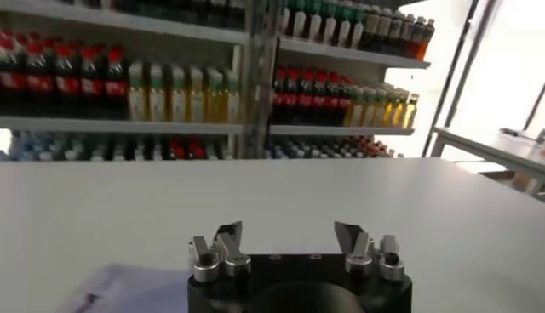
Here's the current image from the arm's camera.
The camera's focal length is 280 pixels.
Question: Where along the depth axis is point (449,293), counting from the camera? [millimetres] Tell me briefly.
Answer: From where the picture was taken, point (449,293) is about 354 mm away.

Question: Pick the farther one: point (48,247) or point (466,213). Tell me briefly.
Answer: Of point (48,247) and point (466,213), the camera is farther from point (466,213).

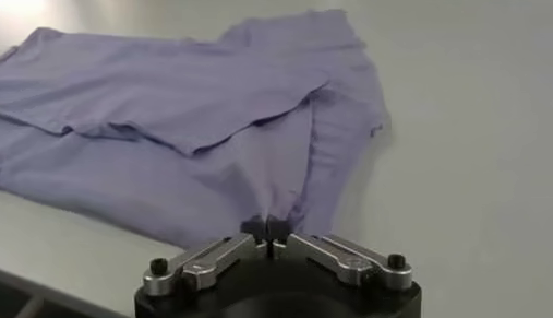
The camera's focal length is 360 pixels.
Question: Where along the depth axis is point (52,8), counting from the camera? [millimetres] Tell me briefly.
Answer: From where the picture was taken, point (52,8) is about 710 mm away.

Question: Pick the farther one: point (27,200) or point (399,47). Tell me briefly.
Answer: Of point (27,200) and point (399,47), the camera is farther from point (399,47).

